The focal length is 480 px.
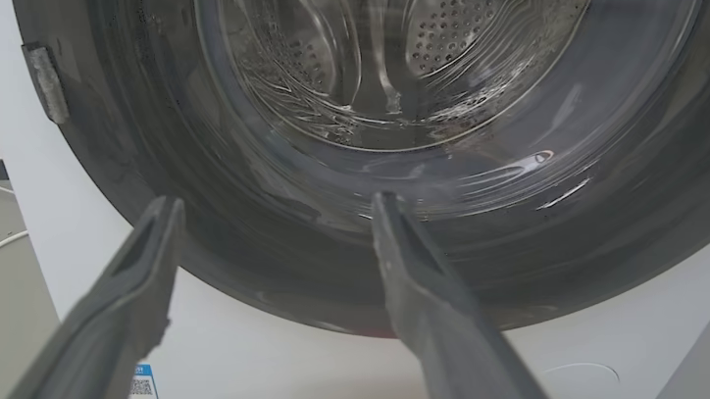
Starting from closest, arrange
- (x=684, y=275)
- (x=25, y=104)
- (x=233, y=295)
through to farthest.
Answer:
(x=25, y=104)
(x=233, y=295)
(x=684, y=275)

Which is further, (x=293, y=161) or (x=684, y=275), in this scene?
(x=684, y=275)

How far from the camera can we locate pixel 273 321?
1.424 feet

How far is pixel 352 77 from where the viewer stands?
37.0 cm

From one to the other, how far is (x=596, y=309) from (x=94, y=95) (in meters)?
0.452

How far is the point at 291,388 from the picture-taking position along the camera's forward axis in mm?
493

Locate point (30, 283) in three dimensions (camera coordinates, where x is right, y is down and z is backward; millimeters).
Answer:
(-529, 141, -722)

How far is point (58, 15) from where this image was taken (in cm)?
24.1

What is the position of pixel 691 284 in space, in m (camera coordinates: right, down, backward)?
(0.294, 0.075, -0.461)

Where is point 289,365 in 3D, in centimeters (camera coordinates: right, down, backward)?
(-6.5, 16.3, -47.1)

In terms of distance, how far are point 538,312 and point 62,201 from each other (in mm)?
377

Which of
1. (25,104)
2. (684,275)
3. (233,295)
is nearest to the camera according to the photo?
(25,104)

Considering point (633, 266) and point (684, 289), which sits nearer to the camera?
point (633, 266)

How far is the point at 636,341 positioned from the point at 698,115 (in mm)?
263

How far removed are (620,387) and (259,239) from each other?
1.424 feet

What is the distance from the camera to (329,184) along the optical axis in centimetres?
38.3

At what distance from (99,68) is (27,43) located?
0.041 meters

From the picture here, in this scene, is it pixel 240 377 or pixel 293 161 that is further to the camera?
pixel 240 377

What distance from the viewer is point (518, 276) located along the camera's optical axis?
1.247ft

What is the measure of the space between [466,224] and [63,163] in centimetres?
30.4

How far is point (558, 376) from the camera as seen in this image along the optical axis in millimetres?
519

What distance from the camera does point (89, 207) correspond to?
1.143ft

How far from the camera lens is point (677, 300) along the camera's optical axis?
1.547 feet
